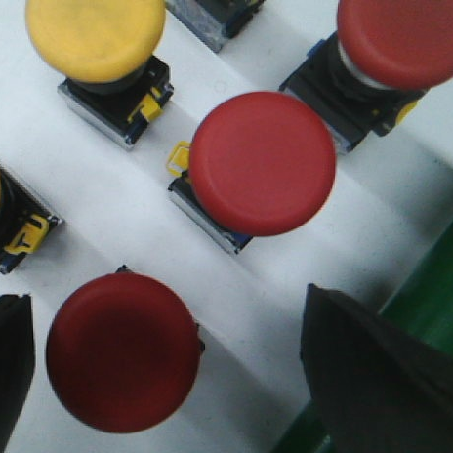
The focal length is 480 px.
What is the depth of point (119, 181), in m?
0.199
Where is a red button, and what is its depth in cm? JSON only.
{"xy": [123, 346], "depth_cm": 11.7}
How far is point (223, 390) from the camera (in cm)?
18.8
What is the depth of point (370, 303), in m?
0.193
